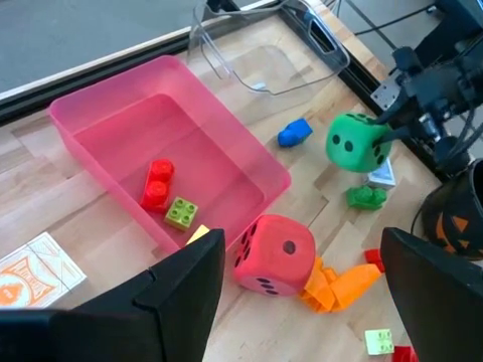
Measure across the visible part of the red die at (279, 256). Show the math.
Physical size ≈ 9.5 cm
Opposite edges: (239, 245), (312, 266)
Apparent size = sqrt((312 - 239)^2 + (266 - 245)^2) = 76 px
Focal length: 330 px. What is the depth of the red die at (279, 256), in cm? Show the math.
Depth = focal length * physical size / apparent size = 330 * 9.5 / 76 = 41.2 cm
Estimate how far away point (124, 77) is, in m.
0.42
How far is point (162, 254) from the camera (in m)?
0.40
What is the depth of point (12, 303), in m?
0.30
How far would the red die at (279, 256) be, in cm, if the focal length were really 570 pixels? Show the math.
Depth = focal length * physical size / apparent size = 570 * 9.5 / 76 = 71.2 cm
